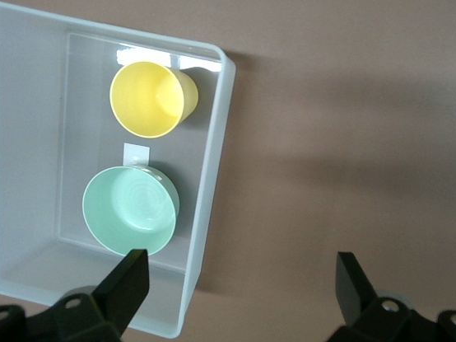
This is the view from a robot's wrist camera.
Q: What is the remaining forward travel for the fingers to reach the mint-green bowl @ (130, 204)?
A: 268 millimeters
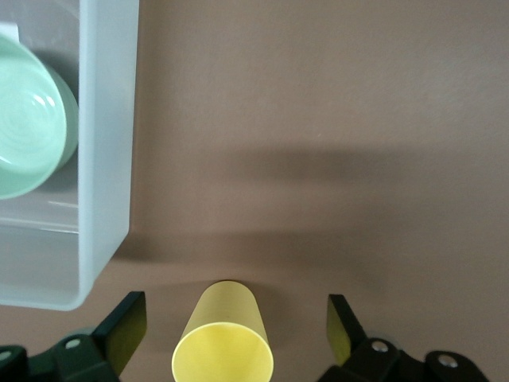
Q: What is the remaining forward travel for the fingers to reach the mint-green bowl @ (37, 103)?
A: 102 millimeters
